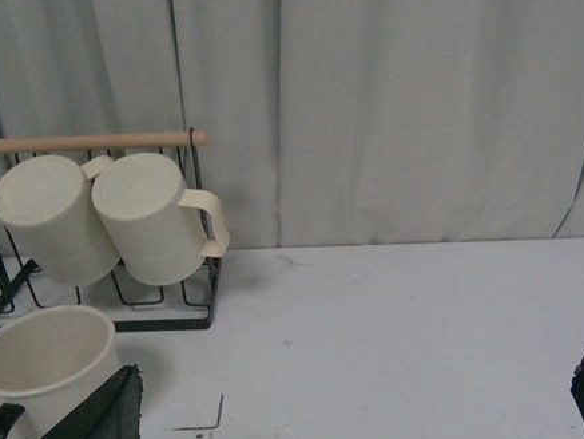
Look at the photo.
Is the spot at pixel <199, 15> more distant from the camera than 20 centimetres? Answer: yes
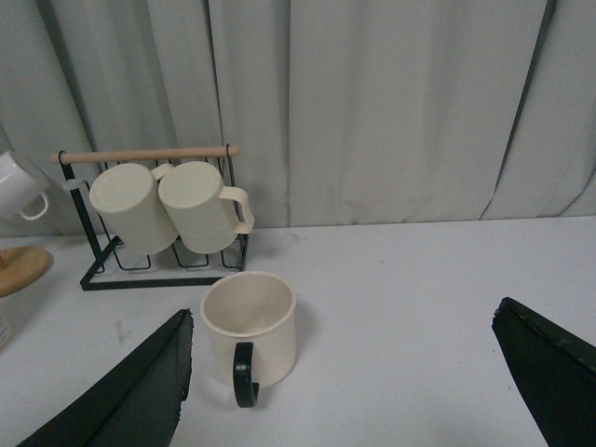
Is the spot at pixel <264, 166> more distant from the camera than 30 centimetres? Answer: yes
